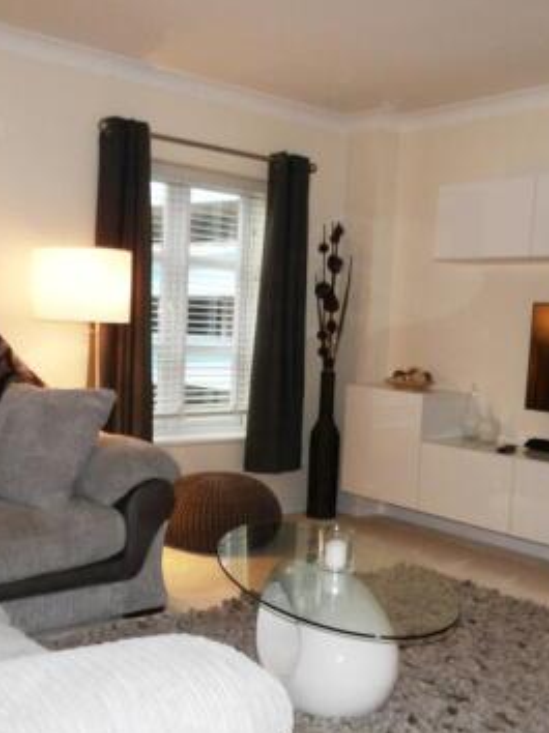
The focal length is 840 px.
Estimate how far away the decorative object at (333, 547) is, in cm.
296.3
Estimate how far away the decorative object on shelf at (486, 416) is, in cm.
456.9
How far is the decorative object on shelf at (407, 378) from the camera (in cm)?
485.6
